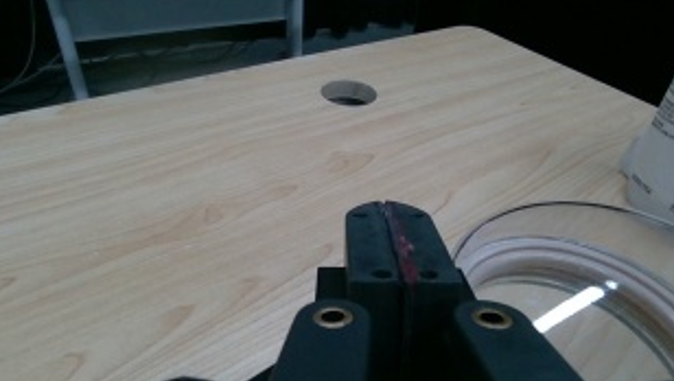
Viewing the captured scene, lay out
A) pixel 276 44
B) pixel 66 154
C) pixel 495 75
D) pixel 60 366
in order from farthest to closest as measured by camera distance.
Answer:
1. pixel 276 44
2. pixel 495 75
3. pixel 66 154
4. pixel 60 366

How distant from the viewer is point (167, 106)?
377 millimetres

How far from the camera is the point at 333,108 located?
1.307 feet

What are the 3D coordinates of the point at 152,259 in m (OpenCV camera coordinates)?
(-0.099, 0.037, 0.251)

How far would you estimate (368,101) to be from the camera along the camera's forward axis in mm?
413

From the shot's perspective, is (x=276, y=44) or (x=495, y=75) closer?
(x=495, y=75)

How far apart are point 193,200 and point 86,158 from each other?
86mm

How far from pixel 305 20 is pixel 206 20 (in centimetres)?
55.0

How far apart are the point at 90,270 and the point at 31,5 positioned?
1489mm

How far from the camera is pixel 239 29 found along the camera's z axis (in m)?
1.807

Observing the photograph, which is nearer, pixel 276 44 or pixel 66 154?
pixel 66 154

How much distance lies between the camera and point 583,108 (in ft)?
1.437

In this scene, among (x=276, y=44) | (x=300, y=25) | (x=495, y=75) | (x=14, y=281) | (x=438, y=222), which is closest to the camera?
(x=14, y=281)

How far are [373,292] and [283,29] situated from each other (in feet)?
6.024

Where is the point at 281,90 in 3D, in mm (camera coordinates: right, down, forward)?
(-48, -86, 416)

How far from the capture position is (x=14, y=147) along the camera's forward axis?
0.319 m

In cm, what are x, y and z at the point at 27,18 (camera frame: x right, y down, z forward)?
(-91.1, -50.4, 141.7)

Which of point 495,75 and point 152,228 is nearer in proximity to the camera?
point 152,228

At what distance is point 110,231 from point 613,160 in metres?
0.362

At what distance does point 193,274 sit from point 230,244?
2.9 cm

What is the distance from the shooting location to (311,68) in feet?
1.498

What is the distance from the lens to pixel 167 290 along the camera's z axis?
0.775ft

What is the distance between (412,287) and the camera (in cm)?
7.7
